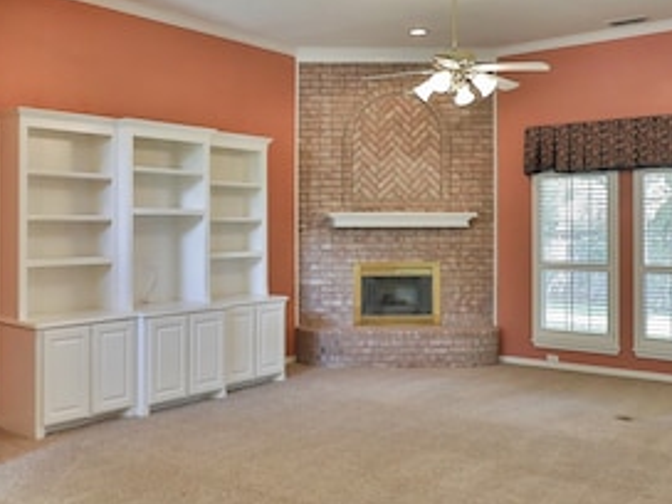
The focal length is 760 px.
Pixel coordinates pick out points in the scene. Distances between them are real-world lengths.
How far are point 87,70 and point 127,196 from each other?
3.56 feet

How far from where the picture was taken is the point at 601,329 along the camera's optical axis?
7889 mm

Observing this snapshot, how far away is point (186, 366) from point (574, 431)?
2833 millimetres

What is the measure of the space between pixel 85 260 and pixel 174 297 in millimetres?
1225

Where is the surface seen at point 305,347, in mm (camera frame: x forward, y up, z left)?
(7820, -947, 353)

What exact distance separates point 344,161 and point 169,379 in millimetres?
3224

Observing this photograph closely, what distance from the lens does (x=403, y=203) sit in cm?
822

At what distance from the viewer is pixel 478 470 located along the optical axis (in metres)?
4.80

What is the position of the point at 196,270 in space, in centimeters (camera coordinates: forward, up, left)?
(648, -16, 122)

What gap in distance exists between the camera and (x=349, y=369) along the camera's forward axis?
25.0 ft

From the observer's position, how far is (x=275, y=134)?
25.2 feet

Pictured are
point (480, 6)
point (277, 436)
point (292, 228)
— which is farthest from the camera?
point (292, 228)

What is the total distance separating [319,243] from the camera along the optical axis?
8025 millimetres

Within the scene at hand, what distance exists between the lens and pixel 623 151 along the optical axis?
298 inches

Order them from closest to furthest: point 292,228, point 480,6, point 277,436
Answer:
point 277,436
point 480,6
point 292,228

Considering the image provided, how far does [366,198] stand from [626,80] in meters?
2.64

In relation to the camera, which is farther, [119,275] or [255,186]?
[255,186]

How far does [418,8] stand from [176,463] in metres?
4.17

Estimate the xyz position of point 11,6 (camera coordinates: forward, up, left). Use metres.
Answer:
(5.12, 1.78, 2.35)

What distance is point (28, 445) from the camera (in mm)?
4812

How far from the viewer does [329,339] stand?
25.3 ft

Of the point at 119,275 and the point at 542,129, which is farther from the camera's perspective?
the point at 542,129

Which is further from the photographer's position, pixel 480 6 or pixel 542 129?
pixel 542 129
